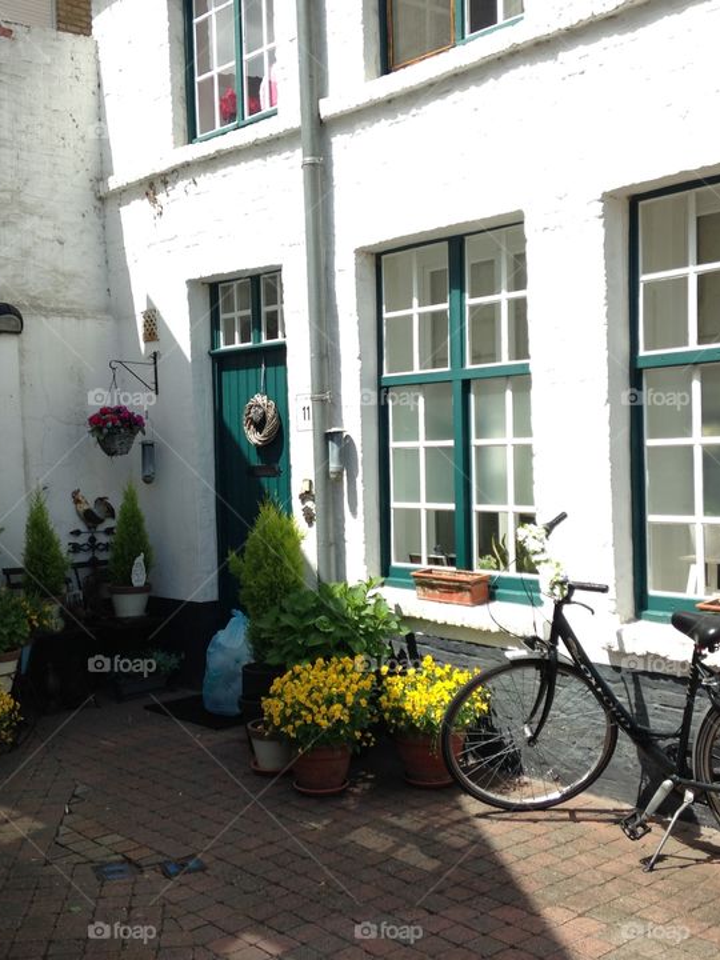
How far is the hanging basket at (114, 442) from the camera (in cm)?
848.8
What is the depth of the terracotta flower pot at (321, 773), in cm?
589.1
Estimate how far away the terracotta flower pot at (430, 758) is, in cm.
599.6
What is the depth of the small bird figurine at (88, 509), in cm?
872.7
